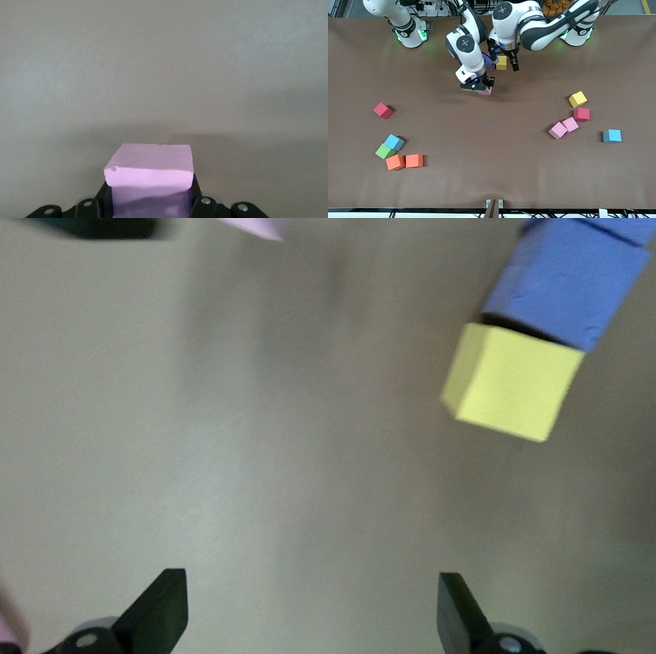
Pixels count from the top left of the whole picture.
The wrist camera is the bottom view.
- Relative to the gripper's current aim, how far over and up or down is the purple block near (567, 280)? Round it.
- Right 6 inches and up 6 inches.
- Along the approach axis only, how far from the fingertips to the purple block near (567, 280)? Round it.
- Approximately 4 inches.
